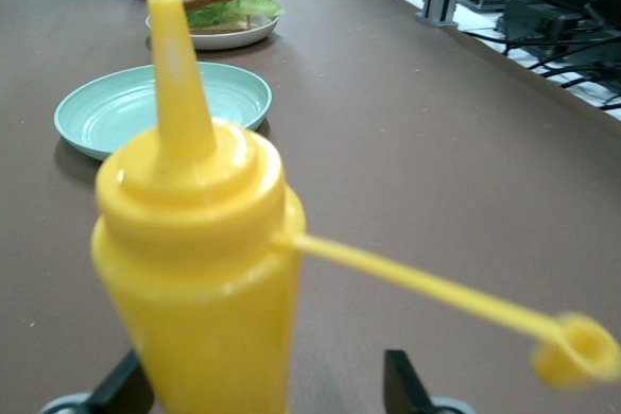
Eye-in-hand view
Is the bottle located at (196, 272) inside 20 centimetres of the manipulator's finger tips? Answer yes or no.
Yes
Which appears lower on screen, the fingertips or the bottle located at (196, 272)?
The fingertips
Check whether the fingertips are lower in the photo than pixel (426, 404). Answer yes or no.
No
